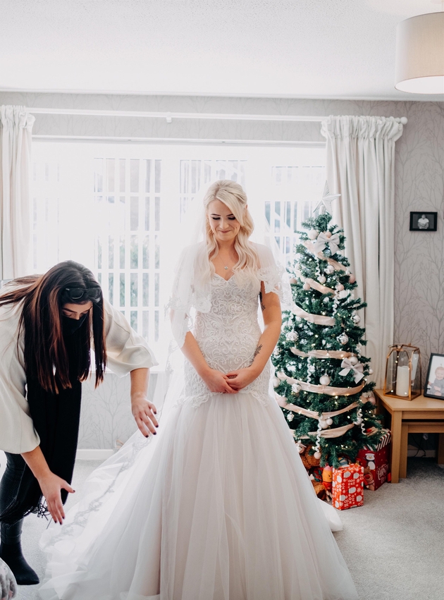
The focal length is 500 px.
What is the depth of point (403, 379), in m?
3.549
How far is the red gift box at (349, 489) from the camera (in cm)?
304.3
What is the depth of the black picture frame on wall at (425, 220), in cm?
381.1
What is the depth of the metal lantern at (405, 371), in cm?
357.6
